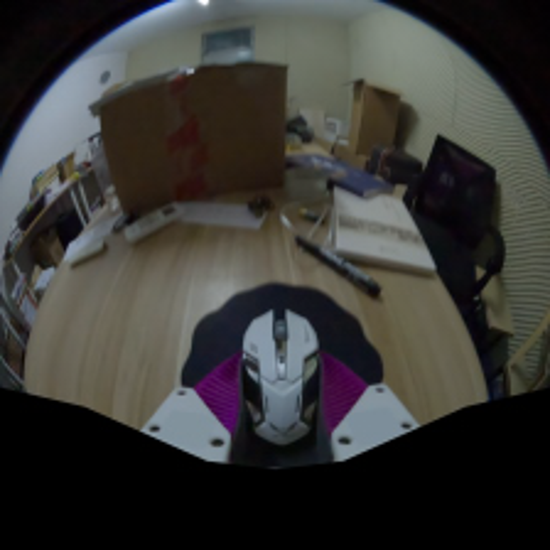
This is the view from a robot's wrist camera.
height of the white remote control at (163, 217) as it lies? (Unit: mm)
17 mm
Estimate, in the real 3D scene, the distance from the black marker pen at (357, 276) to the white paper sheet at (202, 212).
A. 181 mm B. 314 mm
B
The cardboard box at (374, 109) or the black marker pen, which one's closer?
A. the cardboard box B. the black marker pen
B
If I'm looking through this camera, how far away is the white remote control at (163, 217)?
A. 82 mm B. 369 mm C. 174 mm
B
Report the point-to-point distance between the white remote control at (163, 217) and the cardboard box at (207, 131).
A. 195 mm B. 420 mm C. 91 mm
A
